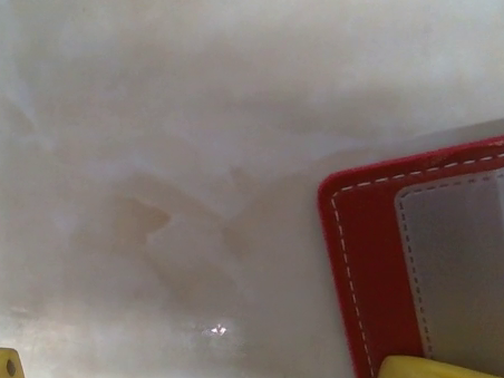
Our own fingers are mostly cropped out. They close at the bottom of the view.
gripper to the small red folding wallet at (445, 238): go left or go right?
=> right
